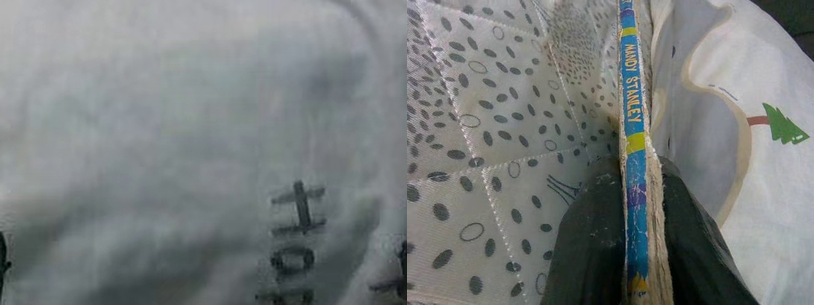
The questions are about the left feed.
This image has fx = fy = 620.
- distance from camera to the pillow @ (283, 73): 8.2 in
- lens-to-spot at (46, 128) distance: 8.9 in
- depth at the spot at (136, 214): 8.6 in
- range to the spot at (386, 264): 8.2 in
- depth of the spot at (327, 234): 8.2 in
